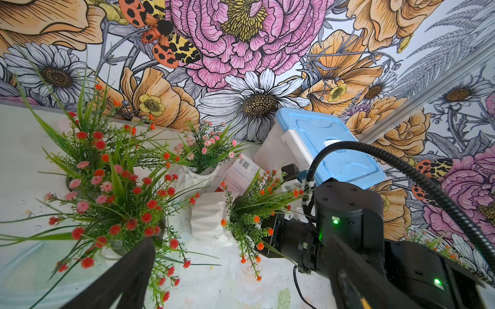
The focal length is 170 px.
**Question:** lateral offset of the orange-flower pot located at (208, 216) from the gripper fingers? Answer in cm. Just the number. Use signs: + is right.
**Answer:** -5.9

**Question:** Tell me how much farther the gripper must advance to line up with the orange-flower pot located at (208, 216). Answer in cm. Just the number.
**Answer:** 15.9

